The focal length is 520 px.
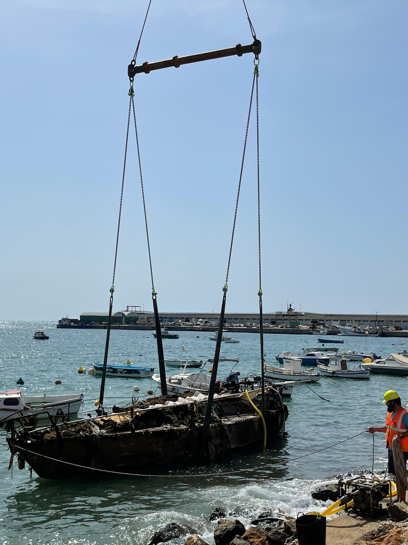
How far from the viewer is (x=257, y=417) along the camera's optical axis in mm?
22426

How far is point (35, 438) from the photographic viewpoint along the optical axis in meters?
16.8

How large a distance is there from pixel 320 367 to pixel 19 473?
42.3 m

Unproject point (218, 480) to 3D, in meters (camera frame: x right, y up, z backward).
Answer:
(0.49, -7.00, -17.64)

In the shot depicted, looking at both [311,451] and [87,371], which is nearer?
[311,451]

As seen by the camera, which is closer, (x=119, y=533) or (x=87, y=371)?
(x=119, y=533)

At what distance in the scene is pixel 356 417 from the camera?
102 feet

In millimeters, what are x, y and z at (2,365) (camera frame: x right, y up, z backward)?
(-25081, -11632, -64987)

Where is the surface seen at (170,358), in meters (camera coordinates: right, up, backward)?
(-4.51, -11.66, -70.62)

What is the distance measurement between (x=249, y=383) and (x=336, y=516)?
13.1 m

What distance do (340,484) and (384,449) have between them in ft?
34.1

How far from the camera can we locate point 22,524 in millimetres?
13782

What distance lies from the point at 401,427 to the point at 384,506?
2230 millimetres

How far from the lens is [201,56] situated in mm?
16355

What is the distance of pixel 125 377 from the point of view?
50924mm

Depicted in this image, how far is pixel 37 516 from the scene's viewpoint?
14223 mm

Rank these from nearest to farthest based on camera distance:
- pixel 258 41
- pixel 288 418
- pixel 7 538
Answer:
1. pixel 7 538
2. pixel 258 41
3. pixel 288 418

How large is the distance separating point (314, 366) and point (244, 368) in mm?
8365

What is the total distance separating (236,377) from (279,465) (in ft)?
24.1

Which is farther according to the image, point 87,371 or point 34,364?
point 34,364

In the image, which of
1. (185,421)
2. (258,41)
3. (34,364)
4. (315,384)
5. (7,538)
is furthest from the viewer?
(34,364)

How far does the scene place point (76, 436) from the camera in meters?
17.1

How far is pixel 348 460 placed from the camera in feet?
66.2
